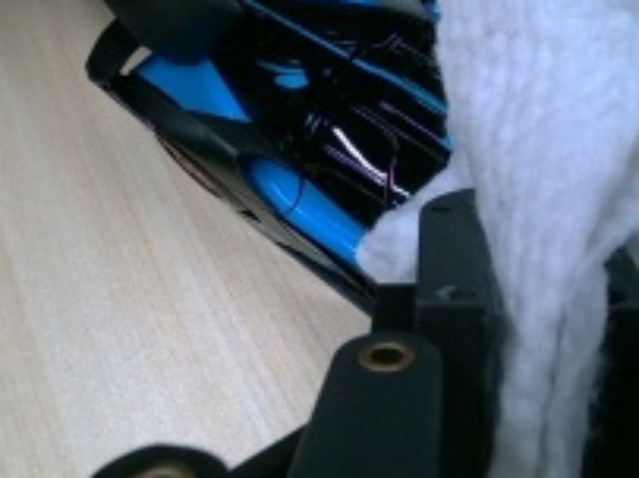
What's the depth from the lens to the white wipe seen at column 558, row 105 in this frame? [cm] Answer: 8
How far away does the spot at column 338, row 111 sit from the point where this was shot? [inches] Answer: 6
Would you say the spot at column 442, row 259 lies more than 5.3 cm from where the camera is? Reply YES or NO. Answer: YES
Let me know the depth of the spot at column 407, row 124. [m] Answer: 0.13
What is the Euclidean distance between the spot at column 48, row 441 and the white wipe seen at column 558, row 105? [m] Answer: 0.12
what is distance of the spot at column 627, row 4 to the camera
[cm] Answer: 8
